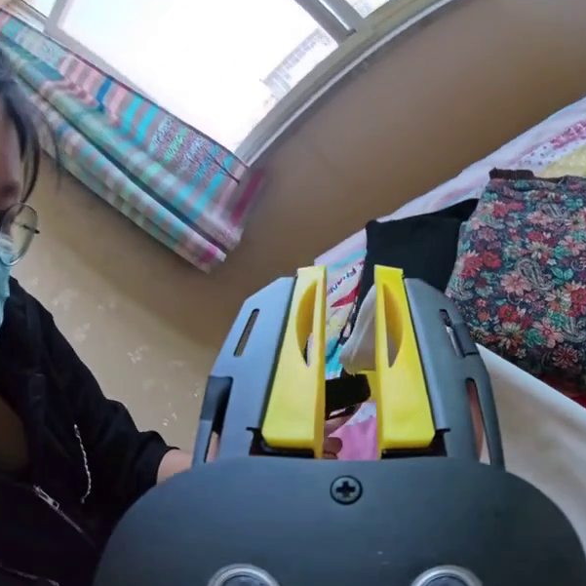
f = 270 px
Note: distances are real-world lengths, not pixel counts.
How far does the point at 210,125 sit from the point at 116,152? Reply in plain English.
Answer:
A straight line from the point at 116,152 to the point at 210,125 would be 343 mm long.
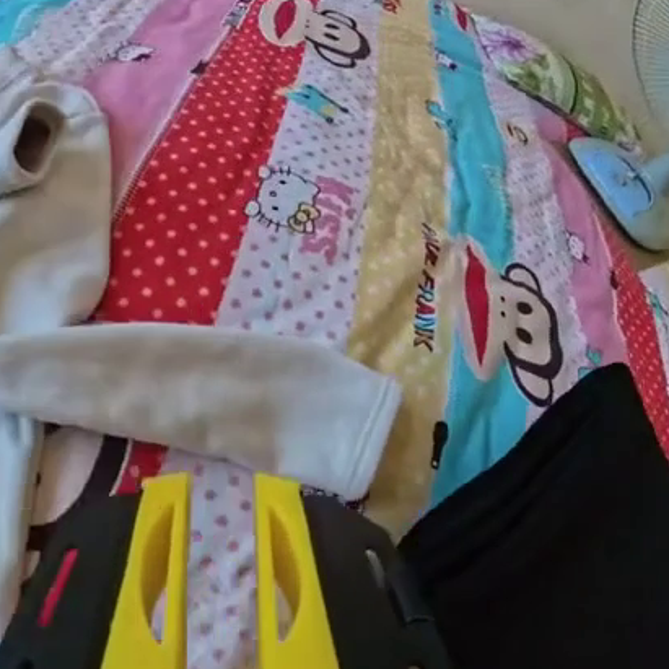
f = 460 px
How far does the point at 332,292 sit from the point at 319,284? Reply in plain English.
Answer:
A straight line from the point at 319,284 to the point at 332,292 would be 11 mm long.
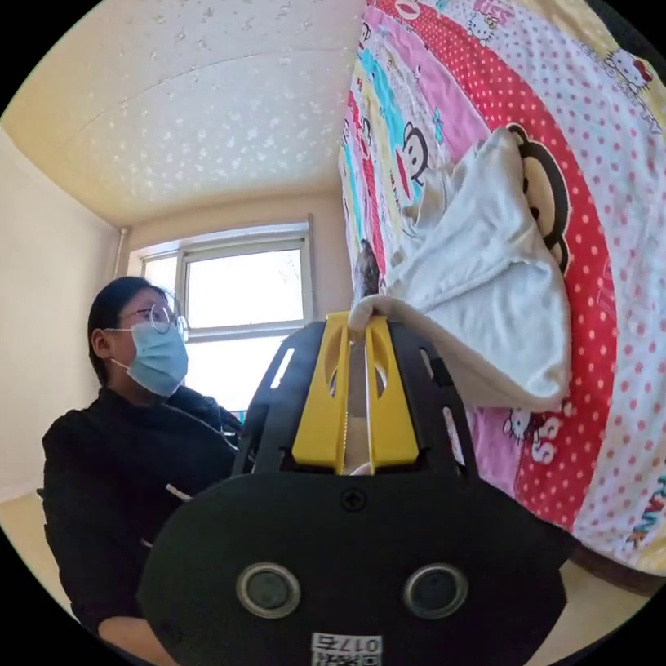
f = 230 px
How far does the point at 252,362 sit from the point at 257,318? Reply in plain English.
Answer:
A straight line from the point at 257,318 to the point at 252,362 would be 347 mm long.
